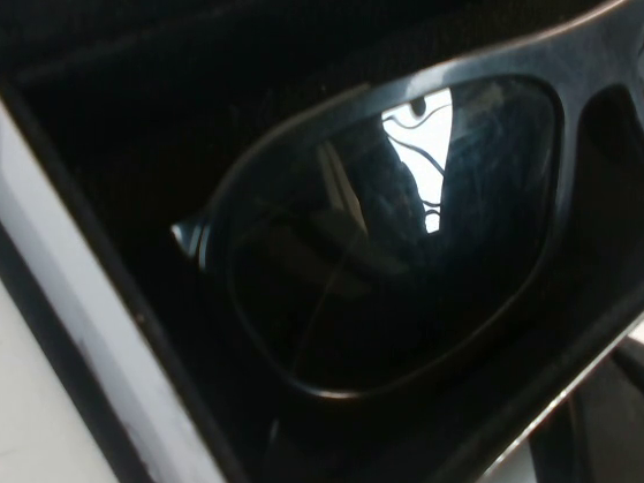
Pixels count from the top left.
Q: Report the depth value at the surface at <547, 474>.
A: 10.2 cm
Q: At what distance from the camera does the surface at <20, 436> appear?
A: 10.2 cm
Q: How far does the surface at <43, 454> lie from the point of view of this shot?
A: 10.2 cm
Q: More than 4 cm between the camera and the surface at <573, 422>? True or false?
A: true
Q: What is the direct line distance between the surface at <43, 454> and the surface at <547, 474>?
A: 7.3 cm
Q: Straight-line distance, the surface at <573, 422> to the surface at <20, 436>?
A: 7.7 cm
